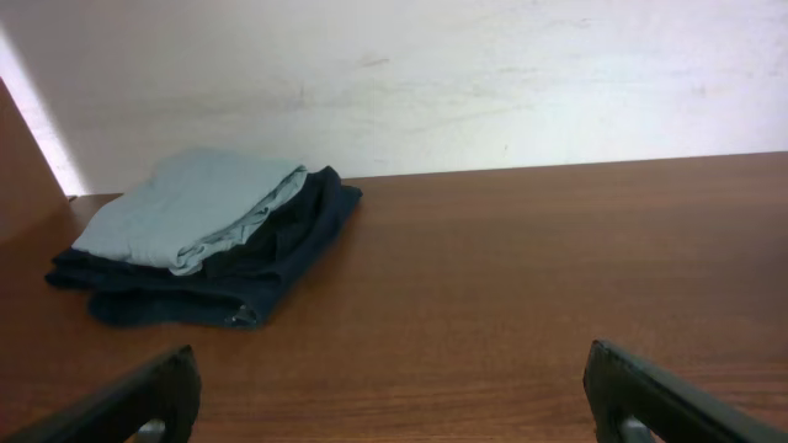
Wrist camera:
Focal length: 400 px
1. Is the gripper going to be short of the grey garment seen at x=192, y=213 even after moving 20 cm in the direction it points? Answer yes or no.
Yes.
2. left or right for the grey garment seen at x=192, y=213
Left.
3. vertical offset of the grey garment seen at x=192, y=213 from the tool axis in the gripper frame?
Down by 10.2 cm.
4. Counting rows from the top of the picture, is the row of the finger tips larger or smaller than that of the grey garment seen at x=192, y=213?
Larger.
